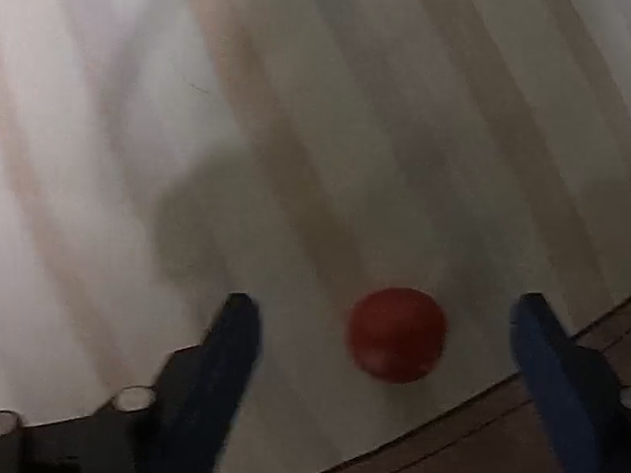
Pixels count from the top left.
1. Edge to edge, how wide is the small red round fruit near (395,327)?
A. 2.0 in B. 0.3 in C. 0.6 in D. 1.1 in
D
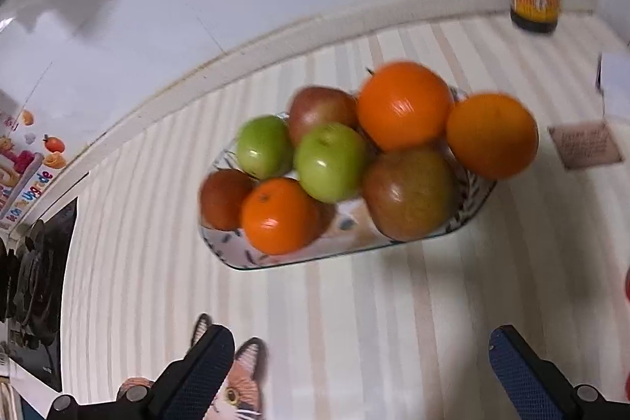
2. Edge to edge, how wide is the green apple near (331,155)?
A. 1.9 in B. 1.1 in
A
